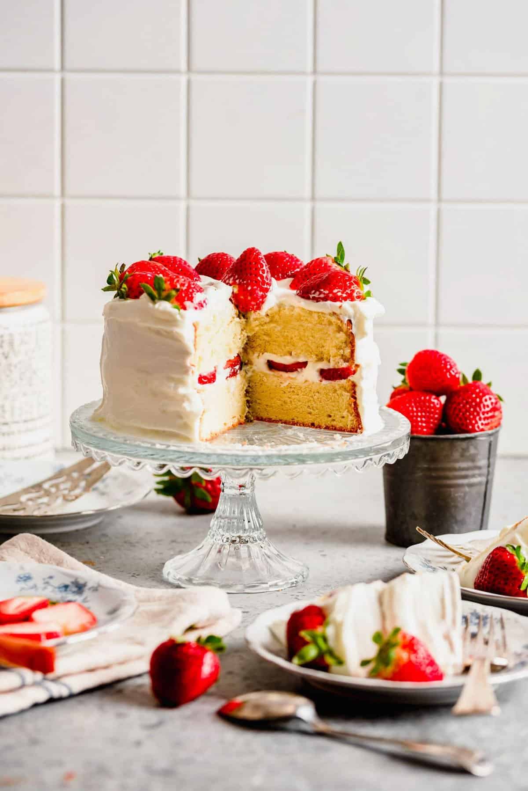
1. Give an estimate of the distance between the glass cake stand @ (238, 472) and the silver spoon @ (309, 715). Give it in mm. A rough figure will do. Reply in plain English.
They're about 214 mm apart.
2. Depth estimate for the silver fork @ (481, 667), please. Give it in mm. A rough figure will do. Reply in plain English.
Maybe 865 mm.
3. Less than 700 mm from the camera: is that where the glass cake stand is? (yes/no)
no
4. Which is the closer of the two, the silver spoon or pixel (448, 420)? Reply in plain English.
The nearer one is the silver spoon.
5. Is the metal bucket at a shallower depth than pixel (69, 214)? (yes/no)
yes
6. Work out how far pixel (389, 181) is from the camera's viewpoint. Give it in mm. A rough figure will do. Reply in plain English.
Pixel (389, 181) sits about 1424 mm away.
7. How far from the camera would you say pixel (253, 178) is? Give it in mm. A rough figure will do. Reply in plain English.
Around 1425 mm.
8. What is the true 3D distance from the metal bucket @ (440, 486) to the silver fork @ (481, 667)? Give it in mm. A rough figure will do. Reply in plain English.
approx 289 mm
